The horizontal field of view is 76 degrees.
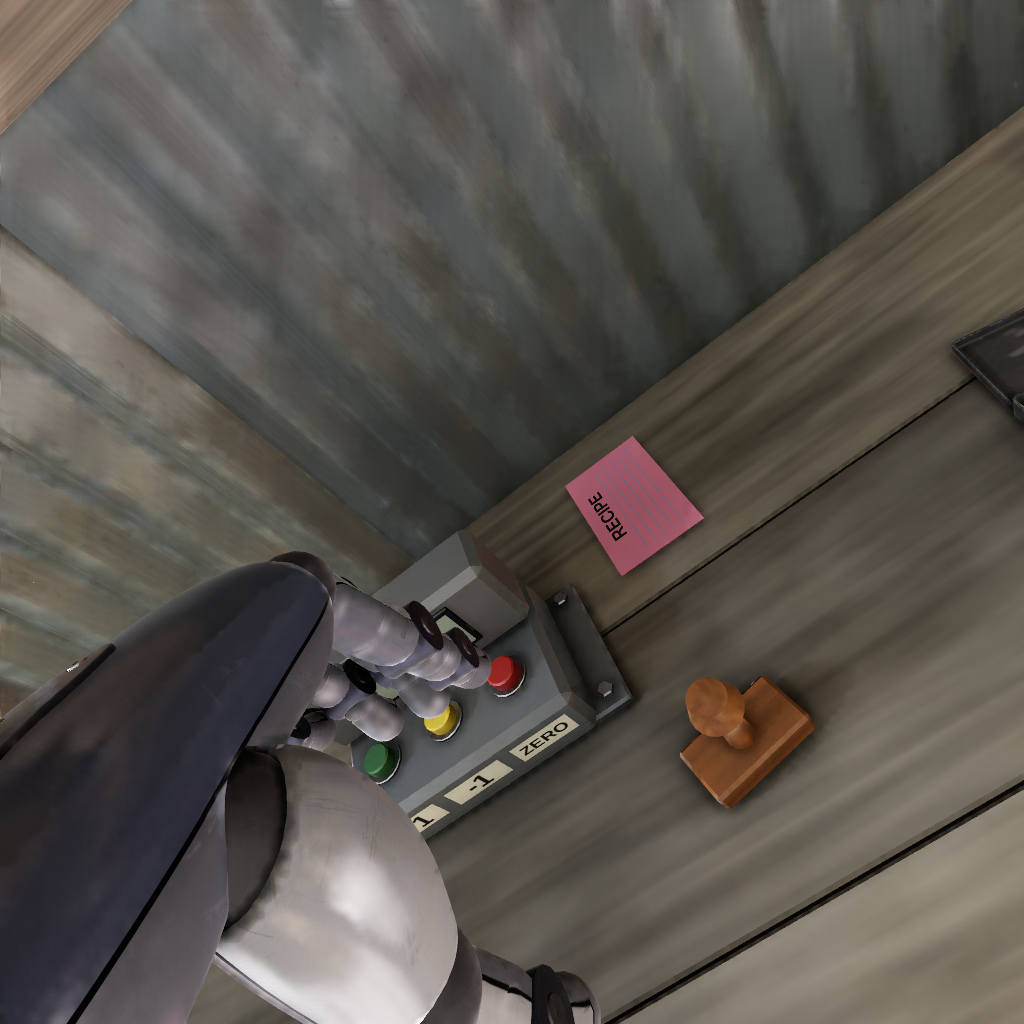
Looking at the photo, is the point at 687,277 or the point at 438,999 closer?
the point at 438,999

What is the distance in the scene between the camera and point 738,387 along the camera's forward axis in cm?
55.3

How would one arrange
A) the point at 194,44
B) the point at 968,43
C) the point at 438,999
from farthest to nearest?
the point at 968,43, the point at 194,44, the point at 438,999

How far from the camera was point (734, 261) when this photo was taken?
0.598 metres

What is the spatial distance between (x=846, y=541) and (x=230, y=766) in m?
0.418

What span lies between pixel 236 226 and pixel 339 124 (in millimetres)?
102

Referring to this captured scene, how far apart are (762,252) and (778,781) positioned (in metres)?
0.474

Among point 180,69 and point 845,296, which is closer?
point 180,69

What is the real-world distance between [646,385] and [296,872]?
0.626 meters

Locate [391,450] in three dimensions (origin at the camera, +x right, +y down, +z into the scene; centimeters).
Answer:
(-11.5, -5.9, 62.3)

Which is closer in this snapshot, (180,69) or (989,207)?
(180,69)

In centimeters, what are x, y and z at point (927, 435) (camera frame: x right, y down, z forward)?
(27.5, -5.1, 43.1)

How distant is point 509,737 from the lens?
1.379 ft

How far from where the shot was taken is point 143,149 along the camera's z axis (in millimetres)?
425

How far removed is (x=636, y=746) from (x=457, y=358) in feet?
1.146

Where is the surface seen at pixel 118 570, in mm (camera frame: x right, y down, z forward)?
(-363, 54, 602)

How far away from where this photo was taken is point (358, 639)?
152mm

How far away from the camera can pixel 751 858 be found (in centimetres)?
34.7

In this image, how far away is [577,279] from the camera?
0.576m

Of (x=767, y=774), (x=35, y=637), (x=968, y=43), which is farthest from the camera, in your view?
(x=35, y=637)

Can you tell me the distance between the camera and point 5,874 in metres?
0.062

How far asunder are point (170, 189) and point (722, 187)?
43.6cm

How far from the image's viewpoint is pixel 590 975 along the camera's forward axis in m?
0.357
